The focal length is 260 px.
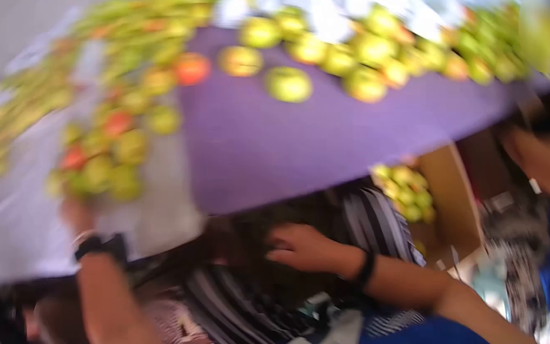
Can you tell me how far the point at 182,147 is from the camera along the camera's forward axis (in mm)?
431

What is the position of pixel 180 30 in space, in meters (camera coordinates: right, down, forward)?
(-0.211, -0.314, 0.476)

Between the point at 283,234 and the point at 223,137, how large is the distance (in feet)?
0.63

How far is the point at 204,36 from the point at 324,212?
1.839 ft

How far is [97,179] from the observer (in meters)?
0.40

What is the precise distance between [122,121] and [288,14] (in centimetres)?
39.1

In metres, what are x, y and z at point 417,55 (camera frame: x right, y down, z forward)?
(0.289, -0.228, 0.411)

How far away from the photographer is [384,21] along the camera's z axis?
0.40m

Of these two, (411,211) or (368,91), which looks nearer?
(368,91)

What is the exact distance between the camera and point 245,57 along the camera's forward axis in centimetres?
43.1

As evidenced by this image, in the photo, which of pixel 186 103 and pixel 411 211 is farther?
pixel 411 211

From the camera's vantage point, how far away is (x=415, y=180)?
77.5cm

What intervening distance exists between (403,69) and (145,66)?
52.7cm

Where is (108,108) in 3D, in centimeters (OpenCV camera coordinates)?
(-34.0, -12.5, 42.7)

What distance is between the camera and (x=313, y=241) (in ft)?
1.17

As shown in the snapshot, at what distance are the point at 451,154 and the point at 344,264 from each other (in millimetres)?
521

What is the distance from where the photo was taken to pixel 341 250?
339 mm

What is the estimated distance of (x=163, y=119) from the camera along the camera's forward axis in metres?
0.44

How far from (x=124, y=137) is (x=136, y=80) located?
130 millimetres

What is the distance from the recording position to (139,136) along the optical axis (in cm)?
42.7
